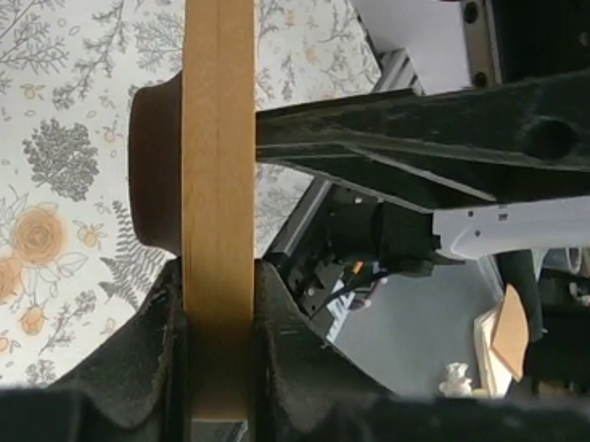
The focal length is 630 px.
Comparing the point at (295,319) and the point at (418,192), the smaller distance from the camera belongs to the point at (295,319).
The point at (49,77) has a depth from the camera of 43.3 centimetres.
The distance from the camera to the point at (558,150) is 12.1 centimetres.
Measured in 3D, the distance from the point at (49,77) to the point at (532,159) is 39.2 centimetres.
